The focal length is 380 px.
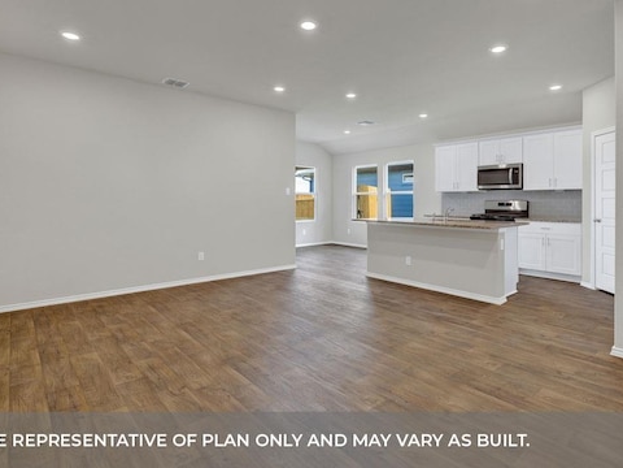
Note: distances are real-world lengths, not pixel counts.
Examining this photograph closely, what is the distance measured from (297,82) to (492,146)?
12.3 ft

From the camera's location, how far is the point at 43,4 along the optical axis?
3.16 m

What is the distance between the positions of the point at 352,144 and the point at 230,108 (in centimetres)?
402

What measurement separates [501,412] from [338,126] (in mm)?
6324

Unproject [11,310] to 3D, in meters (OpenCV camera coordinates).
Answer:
(-3.13, 0.80, 4.29)

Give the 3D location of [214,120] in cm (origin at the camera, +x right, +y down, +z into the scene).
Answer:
(-137, -164, 563)

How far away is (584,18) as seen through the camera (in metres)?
2.94

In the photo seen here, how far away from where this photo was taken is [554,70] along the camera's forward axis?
409 centimetres

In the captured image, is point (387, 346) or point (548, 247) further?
point (548, 247)

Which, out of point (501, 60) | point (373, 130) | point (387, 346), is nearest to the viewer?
point (387, 346)

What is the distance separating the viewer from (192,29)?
3457mm

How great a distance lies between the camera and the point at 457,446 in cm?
170

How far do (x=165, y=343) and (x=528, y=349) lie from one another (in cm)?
289

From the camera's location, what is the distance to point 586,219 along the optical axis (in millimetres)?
4741

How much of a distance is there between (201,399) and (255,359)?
0.60 m

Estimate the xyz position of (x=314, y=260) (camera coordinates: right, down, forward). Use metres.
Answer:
(0.09, 0.52, 7.48)

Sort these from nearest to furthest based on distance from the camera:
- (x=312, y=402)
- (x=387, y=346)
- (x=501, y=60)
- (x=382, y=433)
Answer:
(x=382, y=433), (x=312, y=402), (x=387, y=346), (x=501, y=60)

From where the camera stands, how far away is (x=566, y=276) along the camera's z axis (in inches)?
209

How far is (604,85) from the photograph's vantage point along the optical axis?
4.28m

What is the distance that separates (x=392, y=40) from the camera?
352 centimetres

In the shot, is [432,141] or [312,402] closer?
[312,402]

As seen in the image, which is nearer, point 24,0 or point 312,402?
point 312,402

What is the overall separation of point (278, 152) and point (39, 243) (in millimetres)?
3413
